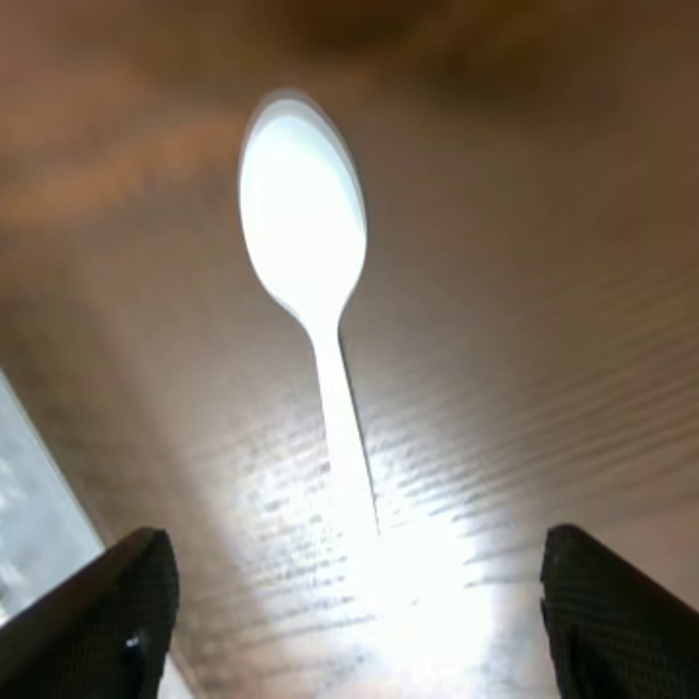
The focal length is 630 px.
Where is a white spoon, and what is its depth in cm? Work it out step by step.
Pixel: (303, 220)
Endpoints: (278, 94), (367, 541)
Apparent size = √((367 - 278)² + (541 - 94)²) = 456 px
Real size ≈ 15.2 cm
Depth = focal length · real size / apparent size = 630 · 15.2 / 456 = 21.0 cm
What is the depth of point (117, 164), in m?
0.194
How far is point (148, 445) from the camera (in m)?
0.218
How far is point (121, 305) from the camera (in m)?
0.206
